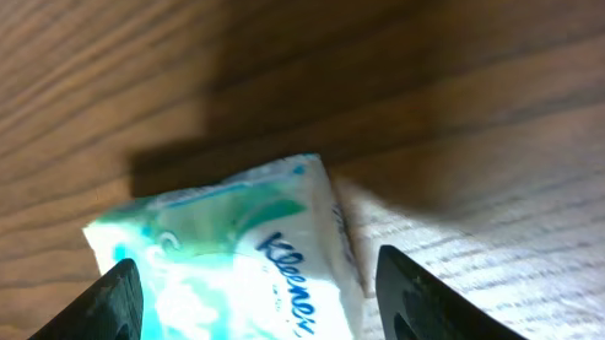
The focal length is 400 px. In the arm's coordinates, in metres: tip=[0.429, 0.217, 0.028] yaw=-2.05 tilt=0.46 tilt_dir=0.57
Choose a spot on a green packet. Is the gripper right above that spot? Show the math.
Green packet: pixel (237, 248)
Spot straight below the gripper: (254, 282)
Offset right in the picture ≈ -0.004 m
Offset up in the picture ≈ 0.008 m
Picture right, in the arm's axes = (cos(yaw), sin(yaw)) = (cos(-2.05), sin(-2.05)) = (-0.461, -0.887)
Picture up, in the arm's axes = (-sin(yaw), cos(yaw)) = (0.887, -0.461)
Move = offset right × picture right + offset up × picture up = -0.004 × (-0.461, -0.887) + 0.008 × (0.887, -0.461) = (0.009, 0.000) m
New position = tip + move = (0.429, 0.217) + (0.009, 0.000) = (0.438, 0.217) m
Length of the move = √(0.009² + 0.000²) = 0.009 m
Lined up (within 0.02 m)? 0.009 < 0.02, so yes
